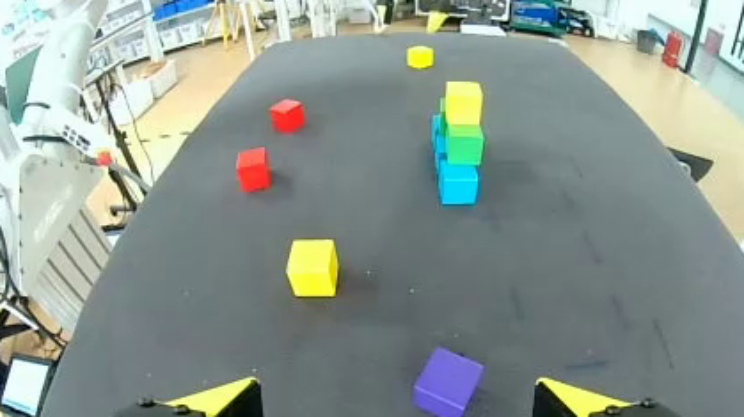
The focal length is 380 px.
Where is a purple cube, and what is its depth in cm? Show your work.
Position in the image: (448, 382)
Opposite edges: (420, 371), (471, 397)
Apparent span = sqrt((471 - 420)^2 + (397 - 371)^2) = 57 px
Actual span: about 3.1 cm
Distance from the camera = focal length * actual span / apparent span = 380 * 3.1 / 57 = 20.7 cm
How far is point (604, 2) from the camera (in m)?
3.287
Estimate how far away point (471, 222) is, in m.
0.319
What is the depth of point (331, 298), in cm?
26.8
